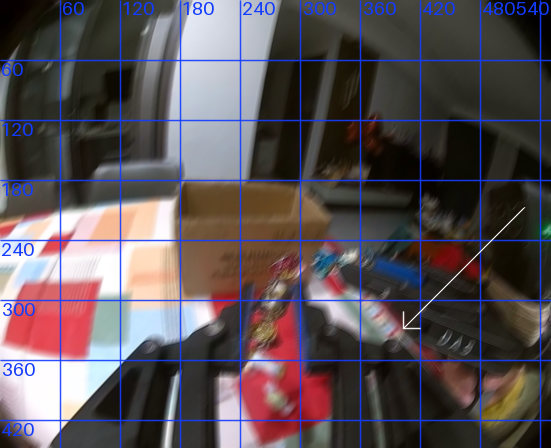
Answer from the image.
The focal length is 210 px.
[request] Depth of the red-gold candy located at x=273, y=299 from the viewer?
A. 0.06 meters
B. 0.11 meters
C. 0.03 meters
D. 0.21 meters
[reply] B. 0.11 meters
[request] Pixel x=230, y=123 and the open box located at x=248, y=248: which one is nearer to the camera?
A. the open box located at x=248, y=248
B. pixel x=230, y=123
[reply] A. the open box located at x=248, y=248
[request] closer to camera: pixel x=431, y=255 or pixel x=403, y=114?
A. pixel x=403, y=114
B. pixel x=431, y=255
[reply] B. pixel x=431, y=255
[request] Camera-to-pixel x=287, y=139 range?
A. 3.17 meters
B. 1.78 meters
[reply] A. 3.17 meters
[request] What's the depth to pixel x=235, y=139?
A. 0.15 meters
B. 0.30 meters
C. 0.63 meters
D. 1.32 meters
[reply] D. 1.32 meters
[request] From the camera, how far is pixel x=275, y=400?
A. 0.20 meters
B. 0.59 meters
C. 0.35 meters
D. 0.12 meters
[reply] A. 0.20 meters
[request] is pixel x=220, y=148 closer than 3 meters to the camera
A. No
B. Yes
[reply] B. Yes
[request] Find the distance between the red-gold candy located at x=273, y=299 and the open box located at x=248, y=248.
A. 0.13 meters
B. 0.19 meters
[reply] B. 0.19 meters
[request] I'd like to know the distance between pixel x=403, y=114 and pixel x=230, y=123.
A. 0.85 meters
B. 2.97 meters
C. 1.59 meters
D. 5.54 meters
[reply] B. 2.97 meters
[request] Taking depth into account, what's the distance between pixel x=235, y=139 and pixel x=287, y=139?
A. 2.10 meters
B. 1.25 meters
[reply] A. 2.10 meters
